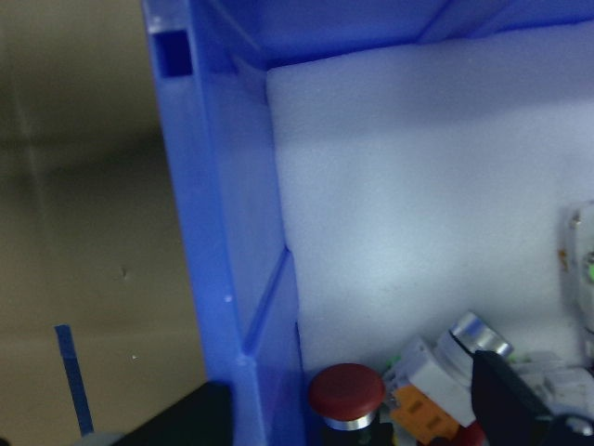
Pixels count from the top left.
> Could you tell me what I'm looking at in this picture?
A blue plastic bin with a white lining holds a few small parts, including one with a round red top, and sits on a brownish surface.
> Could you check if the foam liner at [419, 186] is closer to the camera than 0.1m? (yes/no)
no
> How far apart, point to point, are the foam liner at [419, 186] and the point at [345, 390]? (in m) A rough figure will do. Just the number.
0.10
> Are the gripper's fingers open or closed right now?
They look open, with a gap between the dark shapes at the bottom edge.
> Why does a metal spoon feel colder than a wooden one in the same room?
Metal conducts heat away from your hand faster than wood does.
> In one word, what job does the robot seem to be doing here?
Picking
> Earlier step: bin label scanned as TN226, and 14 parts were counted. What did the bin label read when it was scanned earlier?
It read TN226.
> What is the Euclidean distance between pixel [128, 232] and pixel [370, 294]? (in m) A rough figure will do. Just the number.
0.13
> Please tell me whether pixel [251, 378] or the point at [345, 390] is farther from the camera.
point at [345, 390]
